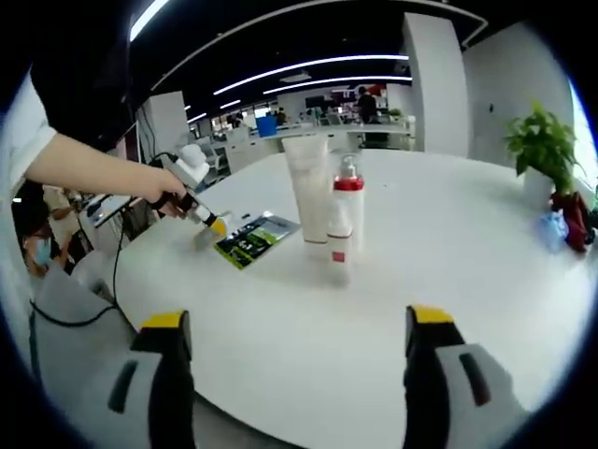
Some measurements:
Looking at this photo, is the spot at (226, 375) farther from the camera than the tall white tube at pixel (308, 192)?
no

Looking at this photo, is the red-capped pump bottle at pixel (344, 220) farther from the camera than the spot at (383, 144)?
no

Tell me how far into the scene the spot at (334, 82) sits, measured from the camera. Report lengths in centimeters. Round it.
I'd estimate 455 centimeters.

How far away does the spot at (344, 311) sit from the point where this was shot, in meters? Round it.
The spot at (344, 311) sits about 0.22 meters away.

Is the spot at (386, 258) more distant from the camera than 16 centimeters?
yes

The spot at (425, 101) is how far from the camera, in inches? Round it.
Estimated at 66 inches.

